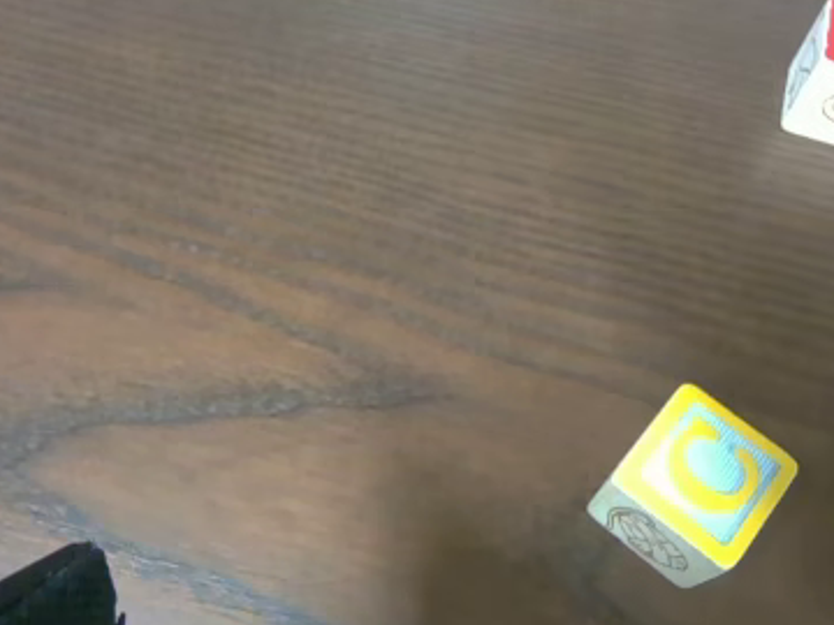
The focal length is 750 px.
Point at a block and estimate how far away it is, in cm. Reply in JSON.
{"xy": [689, 498], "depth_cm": 15.4}
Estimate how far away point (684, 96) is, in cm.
24.3
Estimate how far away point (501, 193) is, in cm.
22.3
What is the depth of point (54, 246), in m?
0.208
